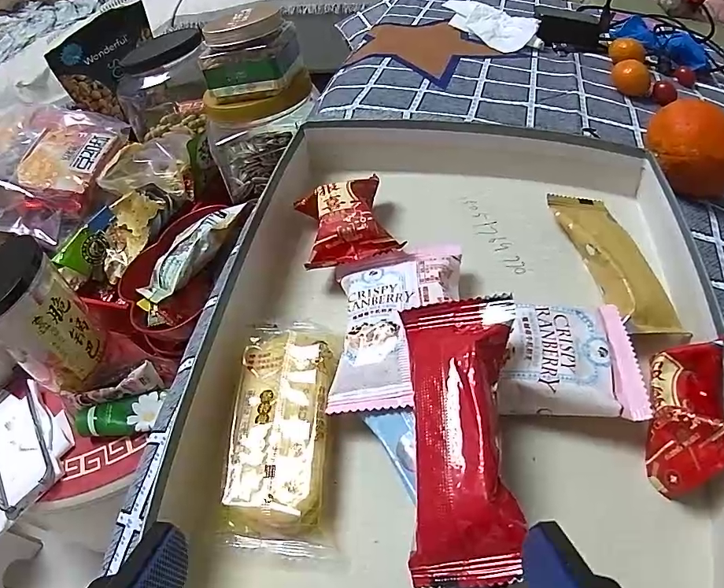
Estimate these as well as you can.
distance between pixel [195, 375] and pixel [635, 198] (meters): 0.26
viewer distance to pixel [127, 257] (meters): 0.49
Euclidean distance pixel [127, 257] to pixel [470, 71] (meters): 0.39
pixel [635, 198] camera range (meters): 0.26
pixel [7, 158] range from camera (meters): 0.48
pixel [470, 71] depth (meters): 0.38
